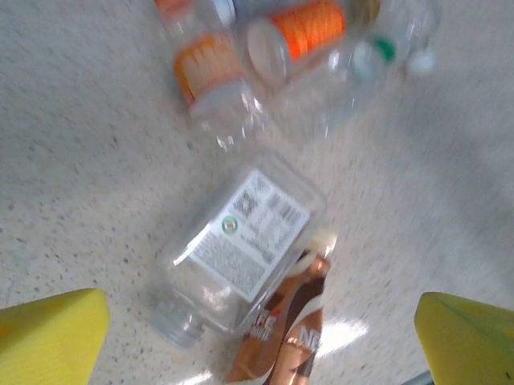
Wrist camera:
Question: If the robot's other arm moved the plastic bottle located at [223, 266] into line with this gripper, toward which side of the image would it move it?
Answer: right

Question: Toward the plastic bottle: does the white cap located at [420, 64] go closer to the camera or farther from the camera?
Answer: closer

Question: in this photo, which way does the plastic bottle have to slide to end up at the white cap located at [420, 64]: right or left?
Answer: right

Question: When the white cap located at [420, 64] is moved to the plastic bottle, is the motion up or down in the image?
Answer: down

